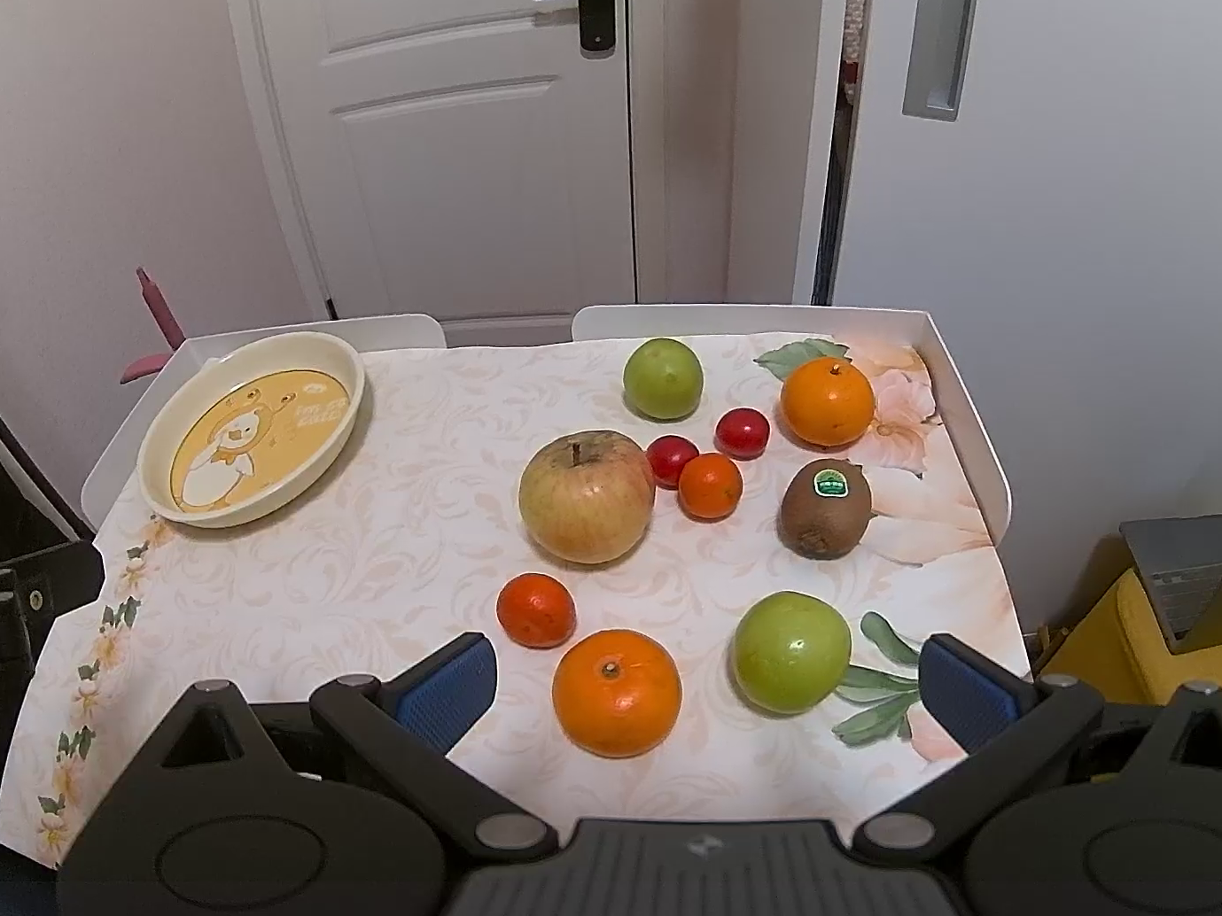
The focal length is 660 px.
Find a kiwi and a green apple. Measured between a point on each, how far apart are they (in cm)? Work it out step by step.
Kiwi: at (824, 512), depth ≈ 34.8 cm
Green apple: at (790, 640), depth ≈ 28.3 cm
Offset in the image plane ≈ 6.0 cm
Depth offset = 34.8 - 28.3 = 6.5 cm
Straight-line distance = √(offset in the image plane² + depth offset²) = √(6.0² + 6.5²) = 8.8 cm
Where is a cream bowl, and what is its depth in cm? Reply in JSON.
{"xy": [258, 424], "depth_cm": 42.9}
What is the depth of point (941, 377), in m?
0.451
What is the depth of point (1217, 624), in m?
0.621
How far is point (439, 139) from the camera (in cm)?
112.6
